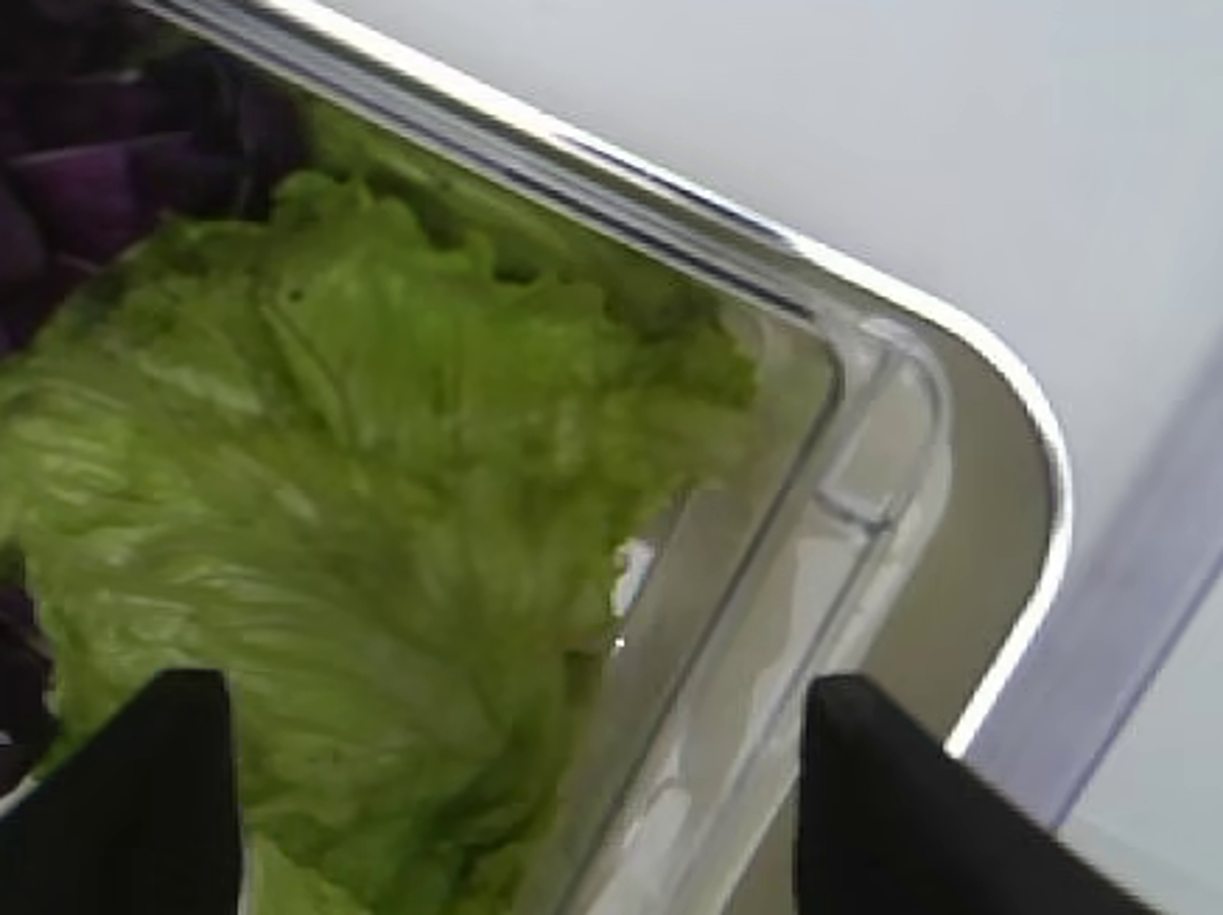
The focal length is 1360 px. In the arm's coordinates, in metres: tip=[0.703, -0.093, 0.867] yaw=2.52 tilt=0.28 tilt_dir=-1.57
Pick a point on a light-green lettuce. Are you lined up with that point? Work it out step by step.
Light-green lettuce: pixel (348, 533)
Where the gripper would land: (580, 539)
Offset right in the picture ≈ -0.029 m
Offset up in the picture ≈ 0.000 m
Picture right, in the arm's axes = (cos(yaw), sin(yaw)) = (cos(2.52), sin(2.52)) = (-0.813, 0.582)
Picture up, in the arm's axes = (-sin(yaw), cos(yaw)) = (-0.582, -0.813)
Move = offset right × picture right + offset up × picture up = -0.029 × (-0.813, 0.582) + 0.000 × (-0.582, -0.813) = (0.024, -0.017) m
New position = tip + move = (0.703, -0.093) + (0.024, -0.017) = (0.727, -0.110) m
Length of the move = √(0.024² + (-0.017)²) = 0.029 m
Lined up (within 0.02 m)? 0.029 ≥ 0.02, so no
